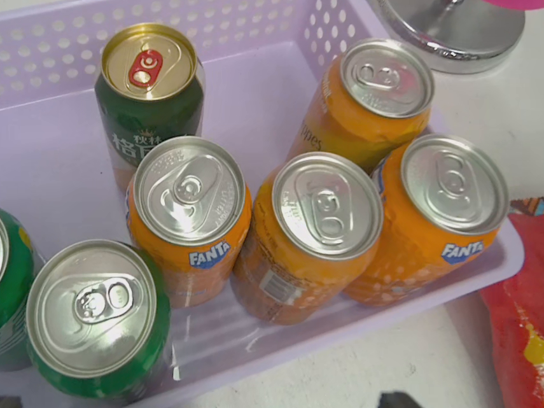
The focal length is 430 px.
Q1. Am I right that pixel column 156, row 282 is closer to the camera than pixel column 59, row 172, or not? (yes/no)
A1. Yes

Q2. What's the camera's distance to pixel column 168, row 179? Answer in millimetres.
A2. 202

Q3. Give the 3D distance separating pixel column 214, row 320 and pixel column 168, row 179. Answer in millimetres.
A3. 125

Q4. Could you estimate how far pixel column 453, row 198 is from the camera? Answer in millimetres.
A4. 241

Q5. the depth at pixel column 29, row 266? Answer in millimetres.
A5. 186

